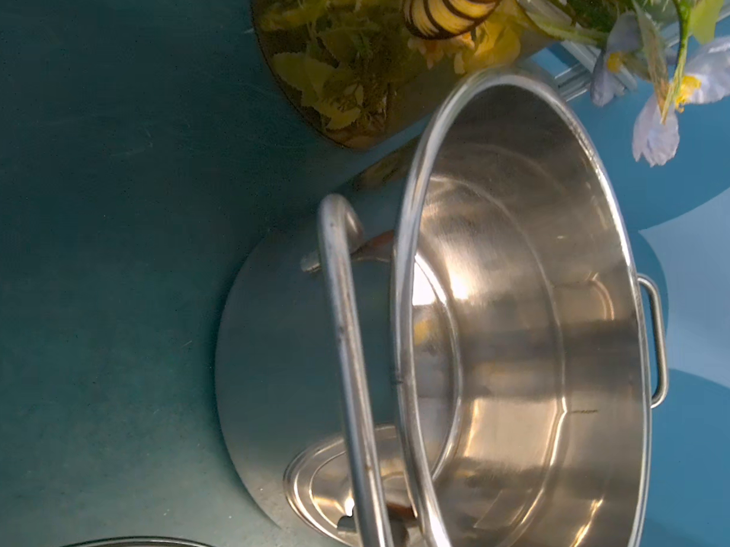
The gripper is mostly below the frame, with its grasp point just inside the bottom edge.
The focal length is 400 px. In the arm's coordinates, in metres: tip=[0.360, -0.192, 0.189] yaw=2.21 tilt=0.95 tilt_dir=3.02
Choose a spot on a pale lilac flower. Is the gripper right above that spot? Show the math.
Pale lilac flower: at (718, 66)
Where the gripper would land: (378, 535)
Gap right in the image: about 0.190 m
Gap up in the image: about 0.195 m
Image right, in the arm's axes = (cos(yaw), sin(yaw)) = (cos(2.21), sin(2.21)) = (-0.597, 0.803)
Image up, in the arm's axes = (-sin(yaw), cos(yaw)) = (-0.803, -0.597)
Move = gap right * image right + gap up * image up = 0.190 * (-0.597, 0.803) + 0.195 * (-0.803, -0.597) = (-0.270, 0.036) m
Goal = tip + move = (0.360, -0.192) + (-0.270, 0.036) = (0.090, -0.156) m
Length of the move = sqrt((-0.270)^2 + 0.036^2) = 0.272 m
Lined up (within 0.02 m)? 0.272 >= 0.02, so no
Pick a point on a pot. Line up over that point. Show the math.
Pot: at (481, 463)
Where the gripper would land: (378, 535)
Gap right in the image: about 0.231 m
Gap up in the image: about -0.028 m (as if seen from straight overhead; perspective puts the point's pixel above the landing spot)
Image right, in the arm's axes = (cos(yaw), sin(yaw)) = (cos(2.21), sin(2.21)) = (-0.597, 0.803)
Image up, in the arm's axes = (-sin(yaw), cos(yaw)) = (-0.803, -0.597)
Move = gap right * image right + gap up * image up = 0.231 * (-0.597, 0.803) + (-0.028) * (-0.803, -0.597) = (-0.115, 0.202) m
Goal = tip + move = (0.360, -0.192) + (-0.115, 0.202) = (0.245, 0.010) m
Length of the move = sqrt((-0.115)^2 + 0.202^2) = 0.232 m
Lined up to begin with (within 0.02 m)? 0.232 >= 0.02, so no
